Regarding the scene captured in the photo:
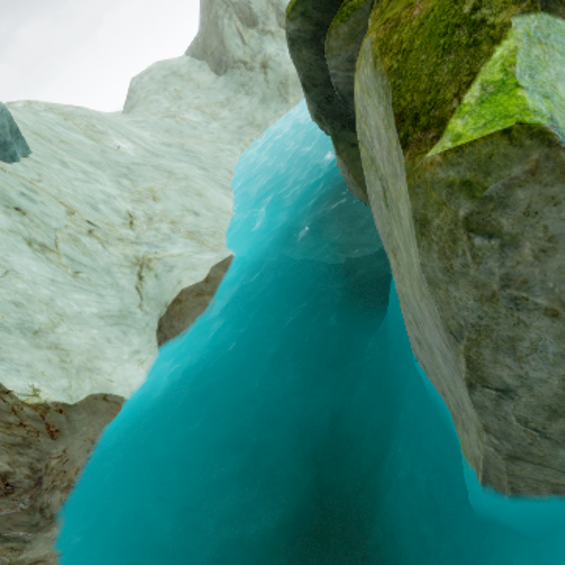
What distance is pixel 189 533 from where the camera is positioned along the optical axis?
13931 millimetres

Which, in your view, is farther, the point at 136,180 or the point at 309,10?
the point at 136,180

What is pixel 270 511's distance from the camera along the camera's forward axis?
14.3 meters

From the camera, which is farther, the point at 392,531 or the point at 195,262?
the point at 195,262

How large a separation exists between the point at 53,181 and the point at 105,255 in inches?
151

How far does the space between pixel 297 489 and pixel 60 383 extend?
27.1 ft

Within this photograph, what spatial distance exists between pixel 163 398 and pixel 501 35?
14.7m

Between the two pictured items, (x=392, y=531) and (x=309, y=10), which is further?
(x=392, y=531)

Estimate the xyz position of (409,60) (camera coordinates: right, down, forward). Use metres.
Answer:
(1.32, -2.29, 4.97)

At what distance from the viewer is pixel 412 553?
1054 cm

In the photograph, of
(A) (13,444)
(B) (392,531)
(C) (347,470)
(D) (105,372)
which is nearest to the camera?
(B) (392,531)

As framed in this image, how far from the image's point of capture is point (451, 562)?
31.1 feet

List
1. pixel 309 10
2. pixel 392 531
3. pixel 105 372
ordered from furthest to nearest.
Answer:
pixel 105 372 > pixel 392 531 > pixel 309 10

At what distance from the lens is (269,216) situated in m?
25.8

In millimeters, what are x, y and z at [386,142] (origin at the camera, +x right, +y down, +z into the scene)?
(1262, -1685, 5864)

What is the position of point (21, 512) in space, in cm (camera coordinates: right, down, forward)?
(-690, 610, 1406)

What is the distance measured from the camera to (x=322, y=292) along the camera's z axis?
20.6m

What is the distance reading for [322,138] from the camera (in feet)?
107

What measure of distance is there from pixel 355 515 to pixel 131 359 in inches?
351

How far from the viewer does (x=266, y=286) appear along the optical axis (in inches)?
772

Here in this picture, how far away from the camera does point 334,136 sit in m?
12.6

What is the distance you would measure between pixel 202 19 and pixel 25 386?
3339 centimetres

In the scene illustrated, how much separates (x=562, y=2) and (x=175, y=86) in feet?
122
